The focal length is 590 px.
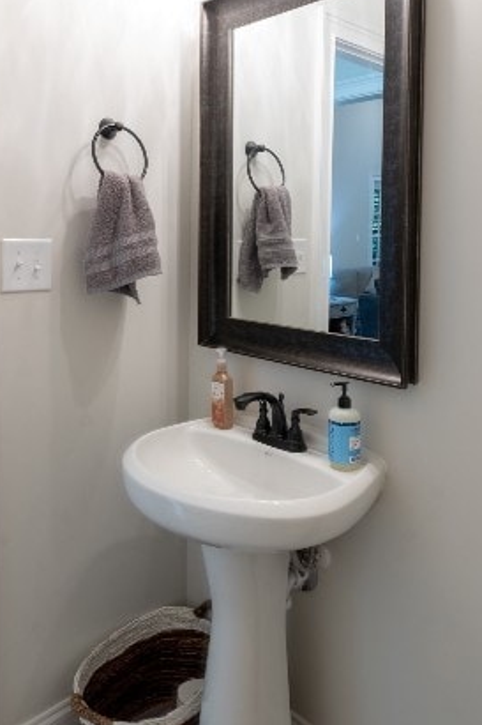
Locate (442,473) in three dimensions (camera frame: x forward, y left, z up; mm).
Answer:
(1242, -400, -207)

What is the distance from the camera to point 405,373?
122 centimetres

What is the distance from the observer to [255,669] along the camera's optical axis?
4.47ft

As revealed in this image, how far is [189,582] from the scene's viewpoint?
76.3 inches

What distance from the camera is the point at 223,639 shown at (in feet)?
4.47

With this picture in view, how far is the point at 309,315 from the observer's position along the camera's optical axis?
4.64 ft

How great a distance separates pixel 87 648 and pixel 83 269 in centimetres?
100

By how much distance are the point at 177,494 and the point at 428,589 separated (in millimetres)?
558

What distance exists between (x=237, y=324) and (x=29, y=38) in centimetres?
87

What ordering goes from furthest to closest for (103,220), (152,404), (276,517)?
(152,404)
(103,220)
(276,517)

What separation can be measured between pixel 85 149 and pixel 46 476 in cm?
82

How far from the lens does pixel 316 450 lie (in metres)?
1.43

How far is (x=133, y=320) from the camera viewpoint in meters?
1.61

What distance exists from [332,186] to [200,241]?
470 mm

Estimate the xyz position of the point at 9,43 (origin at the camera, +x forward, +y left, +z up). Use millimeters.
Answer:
(1219, 525, 720)

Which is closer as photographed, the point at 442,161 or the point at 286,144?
the point at 442,161

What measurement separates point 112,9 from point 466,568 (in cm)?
151

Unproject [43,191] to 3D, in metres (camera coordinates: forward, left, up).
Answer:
(1.35, 0.47, 0.41)

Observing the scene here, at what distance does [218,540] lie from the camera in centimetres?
114

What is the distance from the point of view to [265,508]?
112 cm

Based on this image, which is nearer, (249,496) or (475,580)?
(475,580)

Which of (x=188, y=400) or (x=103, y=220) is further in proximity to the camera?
(x=188, y=400)

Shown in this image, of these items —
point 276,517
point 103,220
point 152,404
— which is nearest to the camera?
point 276,517
